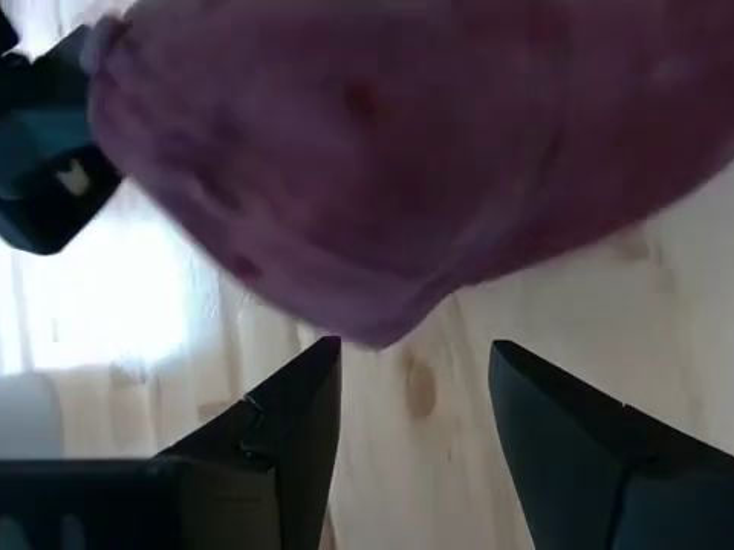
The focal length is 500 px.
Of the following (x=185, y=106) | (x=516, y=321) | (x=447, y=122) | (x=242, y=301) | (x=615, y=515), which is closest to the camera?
(x=615, y=515)

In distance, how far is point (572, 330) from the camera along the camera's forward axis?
207mm

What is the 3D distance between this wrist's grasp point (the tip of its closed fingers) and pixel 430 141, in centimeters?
7.7

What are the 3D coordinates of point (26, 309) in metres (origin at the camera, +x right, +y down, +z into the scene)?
(-0.282, 0.029, 0.415)

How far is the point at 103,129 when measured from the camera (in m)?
0.14

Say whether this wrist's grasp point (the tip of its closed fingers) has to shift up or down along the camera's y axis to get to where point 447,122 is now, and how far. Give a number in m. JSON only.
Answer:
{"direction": "up", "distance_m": 0.068}

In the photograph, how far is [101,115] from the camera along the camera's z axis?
0.450ft

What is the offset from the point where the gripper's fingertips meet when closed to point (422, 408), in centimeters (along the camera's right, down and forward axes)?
(1.4, 4.5, 13.1)

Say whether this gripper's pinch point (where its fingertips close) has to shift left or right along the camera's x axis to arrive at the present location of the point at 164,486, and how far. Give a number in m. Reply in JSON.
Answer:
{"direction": "left", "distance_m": 0.027}

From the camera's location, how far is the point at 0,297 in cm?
43.6

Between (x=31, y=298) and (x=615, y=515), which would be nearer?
(x=615, y=515)

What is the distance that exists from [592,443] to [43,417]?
419mm

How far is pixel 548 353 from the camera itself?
212 millimetres

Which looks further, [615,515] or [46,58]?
[46,58]

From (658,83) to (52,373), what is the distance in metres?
0.44

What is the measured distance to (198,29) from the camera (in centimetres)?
13.8

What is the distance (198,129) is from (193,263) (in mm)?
197

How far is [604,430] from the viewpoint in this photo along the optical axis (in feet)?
0.22

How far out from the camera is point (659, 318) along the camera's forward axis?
0.19 meters

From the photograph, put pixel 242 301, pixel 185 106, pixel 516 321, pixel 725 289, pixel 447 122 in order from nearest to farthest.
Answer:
pixel 185 106
pixel 447 122
pixel 725 289
pixel 516 321
pixel 242 301

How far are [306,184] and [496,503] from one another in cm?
16.9

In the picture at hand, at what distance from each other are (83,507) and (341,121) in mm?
125

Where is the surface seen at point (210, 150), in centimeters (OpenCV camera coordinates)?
(-4.4, -3.5, 14.0)

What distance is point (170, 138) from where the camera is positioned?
137 mm

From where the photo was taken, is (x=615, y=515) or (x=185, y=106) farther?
(x=185, y=106)

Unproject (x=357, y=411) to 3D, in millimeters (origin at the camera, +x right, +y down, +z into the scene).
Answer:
(-5, 71, 258)
